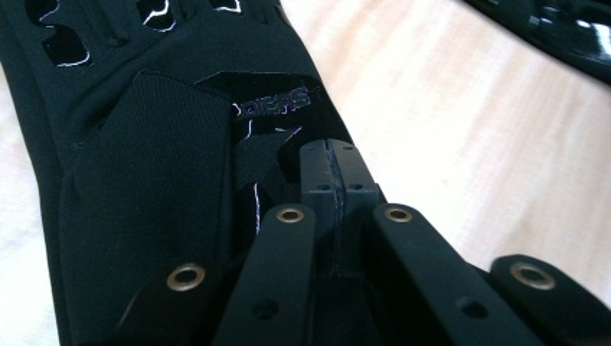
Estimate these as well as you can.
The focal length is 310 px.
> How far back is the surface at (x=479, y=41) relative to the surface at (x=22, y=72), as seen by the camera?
approx. 6.4 cm
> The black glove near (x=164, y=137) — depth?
approx. 9.6 cm
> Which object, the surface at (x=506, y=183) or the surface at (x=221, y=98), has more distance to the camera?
the surface at (x=506, y=183)
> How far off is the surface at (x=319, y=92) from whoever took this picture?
approx. 11.3 cm
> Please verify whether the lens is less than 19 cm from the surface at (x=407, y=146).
yes
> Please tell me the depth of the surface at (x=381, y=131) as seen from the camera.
approx. 12.9 cm
